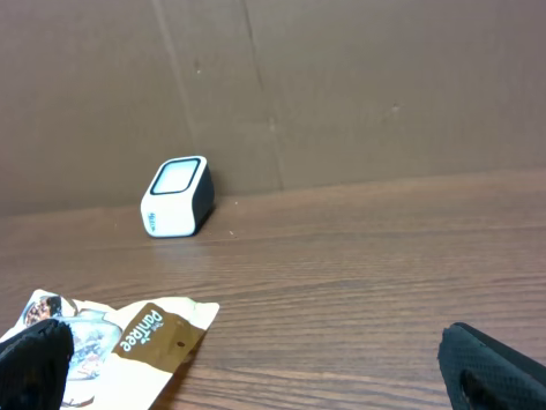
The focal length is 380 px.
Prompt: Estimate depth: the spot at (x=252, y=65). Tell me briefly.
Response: The depth is 57.8 centimeters.

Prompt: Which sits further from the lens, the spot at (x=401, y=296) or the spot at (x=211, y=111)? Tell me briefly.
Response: The spot at (x=211, y=111) is further.

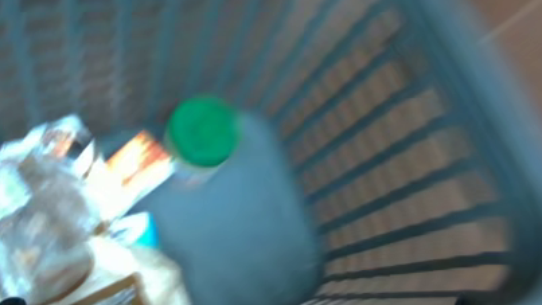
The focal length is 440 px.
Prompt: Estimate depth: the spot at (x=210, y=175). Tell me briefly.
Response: The depth is 45.3 centimeters.

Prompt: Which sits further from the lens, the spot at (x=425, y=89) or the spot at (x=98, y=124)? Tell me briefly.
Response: The spot at (x=98, y=124) is further.

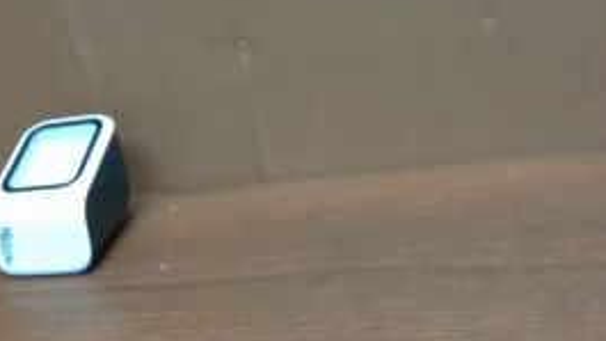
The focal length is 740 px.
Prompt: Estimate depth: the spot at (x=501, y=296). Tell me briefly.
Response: The depth is 44.4 centimeters.

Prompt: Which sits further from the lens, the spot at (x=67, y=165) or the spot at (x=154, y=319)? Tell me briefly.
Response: The spot at (x=67, y=165) is further.

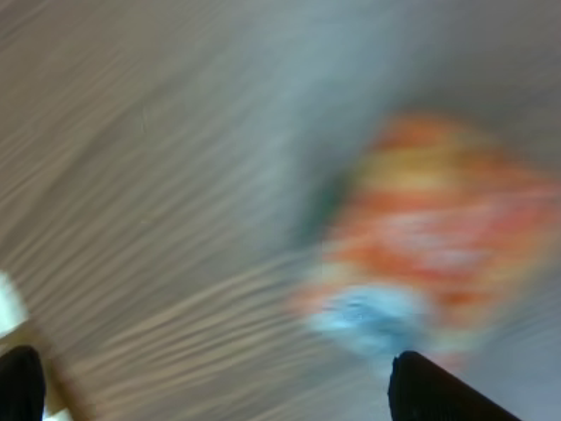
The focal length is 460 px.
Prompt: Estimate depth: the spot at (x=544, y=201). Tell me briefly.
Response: The depth is 23.5 centimeters.

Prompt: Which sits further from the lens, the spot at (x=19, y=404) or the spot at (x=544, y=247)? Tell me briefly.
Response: The spot at (x=544, y=247) is further.

